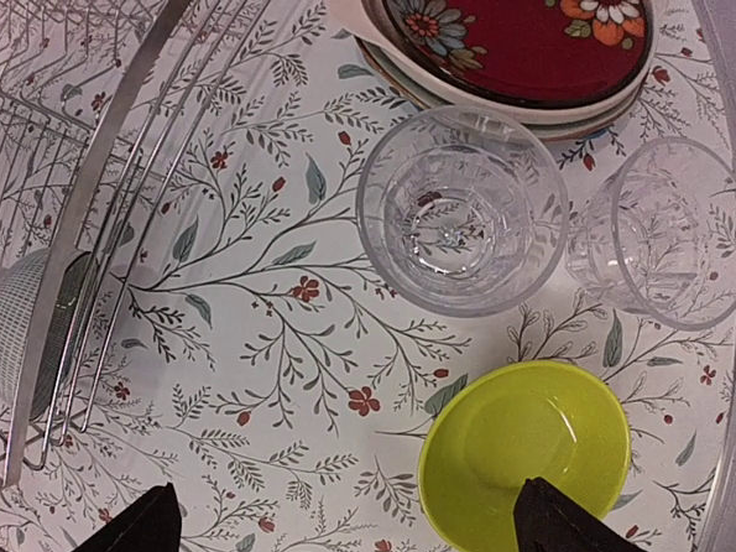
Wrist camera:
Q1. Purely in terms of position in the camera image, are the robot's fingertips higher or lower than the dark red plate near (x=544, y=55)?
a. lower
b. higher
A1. a

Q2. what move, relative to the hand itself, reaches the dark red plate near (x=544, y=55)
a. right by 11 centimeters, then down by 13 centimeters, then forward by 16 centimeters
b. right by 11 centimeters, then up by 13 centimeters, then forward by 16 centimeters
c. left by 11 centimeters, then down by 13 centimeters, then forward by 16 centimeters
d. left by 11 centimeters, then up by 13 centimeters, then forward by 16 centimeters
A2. b

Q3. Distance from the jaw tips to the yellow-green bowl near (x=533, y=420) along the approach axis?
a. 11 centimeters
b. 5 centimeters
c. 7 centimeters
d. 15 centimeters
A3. a

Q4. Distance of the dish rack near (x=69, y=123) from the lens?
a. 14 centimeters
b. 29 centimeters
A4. b

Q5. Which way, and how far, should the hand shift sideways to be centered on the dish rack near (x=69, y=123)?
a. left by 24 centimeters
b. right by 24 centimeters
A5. a

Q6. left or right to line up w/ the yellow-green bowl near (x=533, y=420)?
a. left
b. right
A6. b

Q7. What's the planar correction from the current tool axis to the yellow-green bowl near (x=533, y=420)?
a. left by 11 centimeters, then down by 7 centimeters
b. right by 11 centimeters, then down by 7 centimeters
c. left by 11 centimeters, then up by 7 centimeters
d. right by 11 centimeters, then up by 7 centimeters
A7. b

